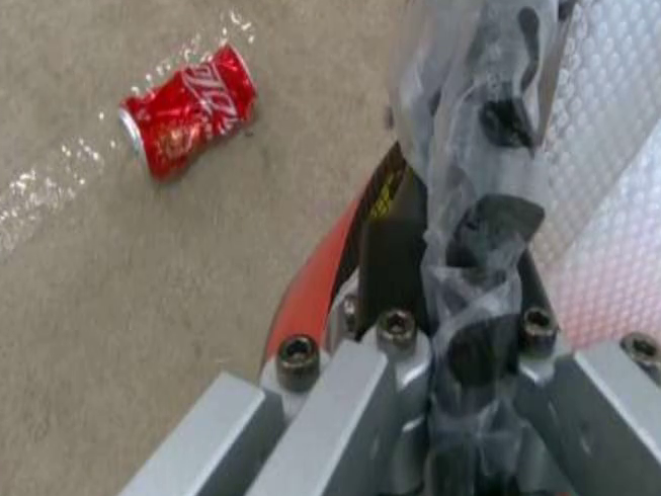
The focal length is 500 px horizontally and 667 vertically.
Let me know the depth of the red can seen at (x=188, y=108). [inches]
The red can seen at (x=188, y=108) sits 19.7 inches from the camera.

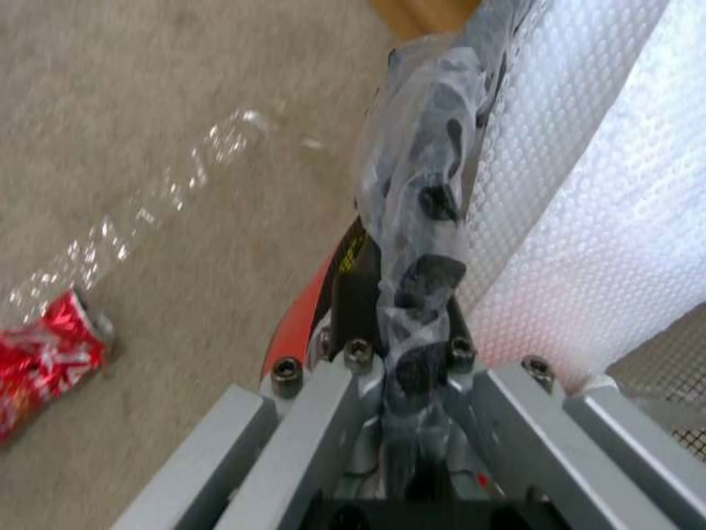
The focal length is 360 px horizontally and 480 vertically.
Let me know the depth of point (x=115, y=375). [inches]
Point (x=115, y=375) sits 14.0 inches from the camera.

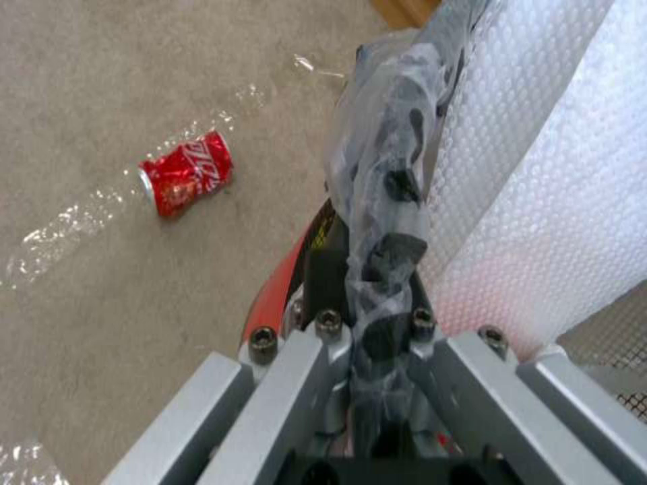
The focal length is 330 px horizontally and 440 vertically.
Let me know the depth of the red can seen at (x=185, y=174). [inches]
The red can seen at (x=185, y=174) sits 18.5 inches from the camera.

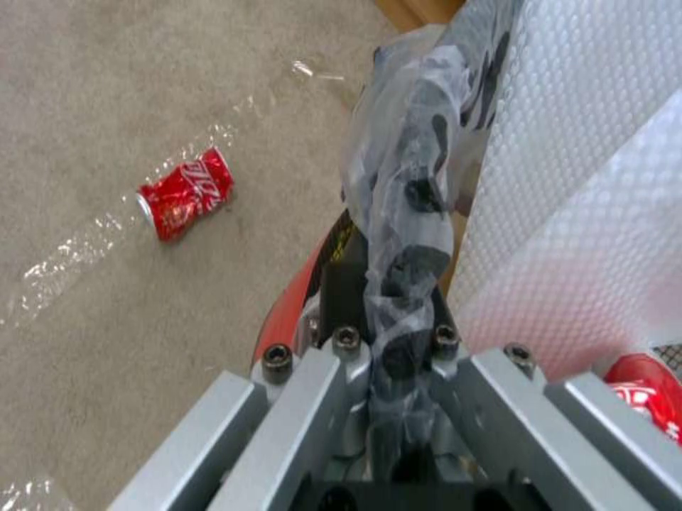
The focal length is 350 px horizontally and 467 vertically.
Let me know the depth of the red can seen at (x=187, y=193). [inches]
The red can seen at (x=187, y=193) sits 19.3 inches from the camera.

